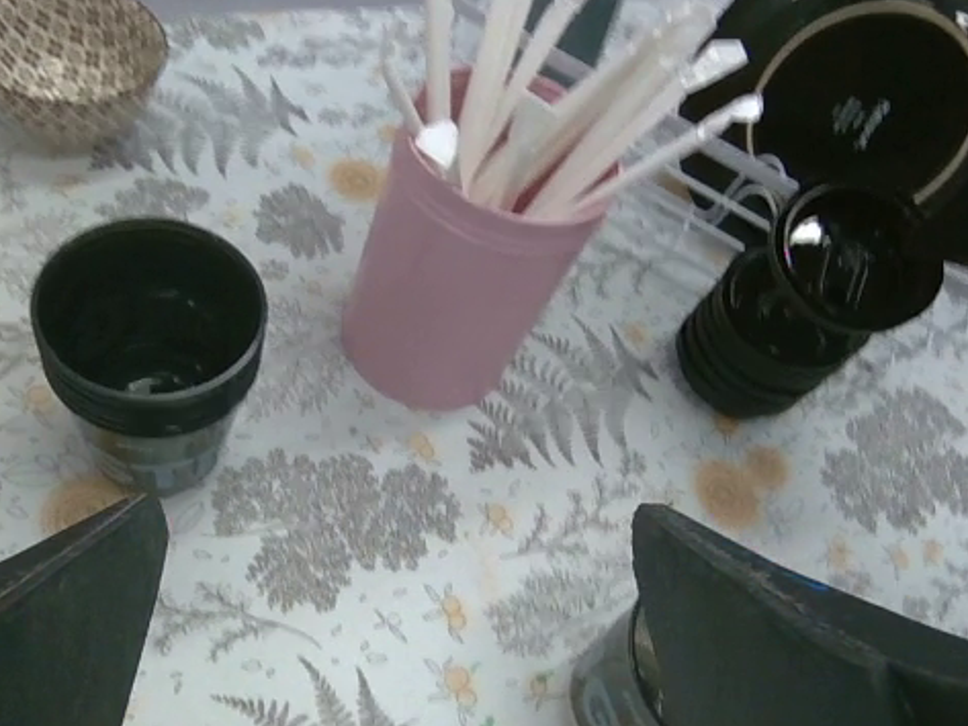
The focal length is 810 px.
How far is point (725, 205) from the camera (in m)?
0.562
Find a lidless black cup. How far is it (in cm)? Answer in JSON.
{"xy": [148, 307], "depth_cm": 36.1}
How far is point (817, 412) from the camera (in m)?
0.545
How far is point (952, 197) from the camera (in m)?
0.383
